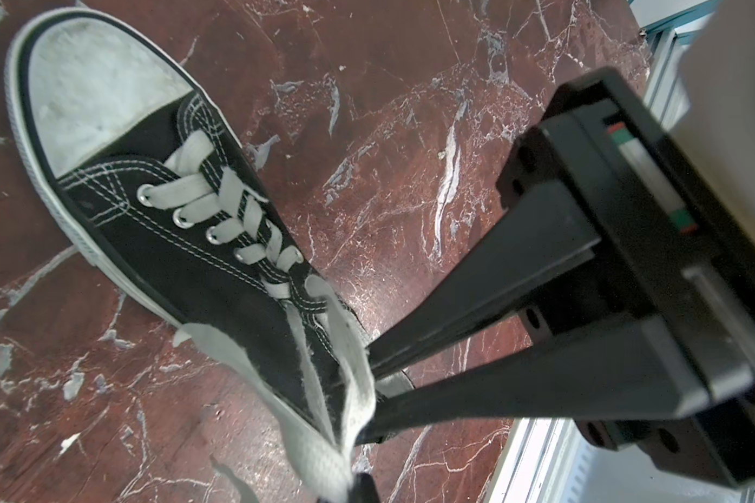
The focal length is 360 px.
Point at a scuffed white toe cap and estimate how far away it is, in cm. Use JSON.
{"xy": [99, 81], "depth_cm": 15.3}
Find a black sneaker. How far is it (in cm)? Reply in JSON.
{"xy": [143, 176], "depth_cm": 16.4}
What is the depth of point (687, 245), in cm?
8.2
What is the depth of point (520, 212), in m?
0.092
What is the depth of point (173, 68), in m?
0.172
